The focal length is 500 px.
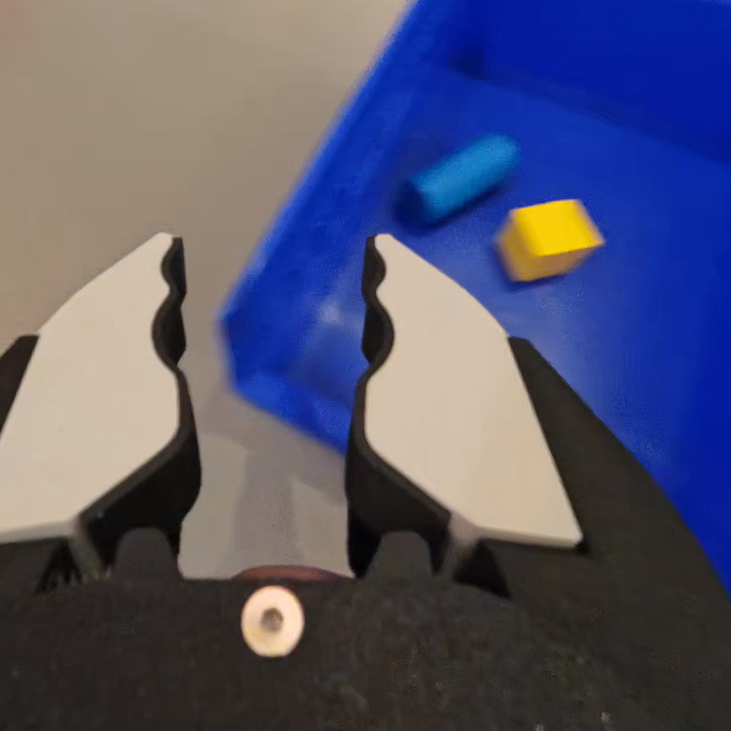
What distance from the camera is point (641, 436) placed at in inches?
11.03

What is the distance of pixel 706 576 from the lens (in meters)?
0.070

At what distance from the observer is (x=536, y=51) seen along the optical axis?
0.310m

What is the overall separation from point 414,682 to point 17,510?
4.9 cm

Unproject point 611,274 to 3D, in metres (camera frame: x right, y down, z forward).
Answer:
(0.133, -0.056, 0.301)

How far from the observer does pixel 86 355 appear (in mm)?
80

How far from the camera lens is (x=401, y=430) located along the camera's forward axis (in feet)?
0.258

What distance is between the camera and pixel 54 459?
0.217 ft

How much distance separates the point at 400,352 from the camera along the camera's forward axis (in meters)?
0.092

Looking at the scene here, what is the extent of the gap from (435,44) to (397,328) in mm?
244

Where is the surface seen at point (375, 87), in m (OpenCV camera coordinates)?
(0.004, -0.121, 0.199)

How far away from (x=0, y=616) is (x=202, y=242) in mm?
259

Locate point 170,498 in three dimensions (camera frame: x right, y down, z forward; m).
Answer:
(-0.029, 0.018, 0.072)

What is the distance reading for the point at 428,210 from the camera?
280 millimetres

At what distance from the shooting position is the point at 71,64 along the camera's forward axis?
0.985 feet
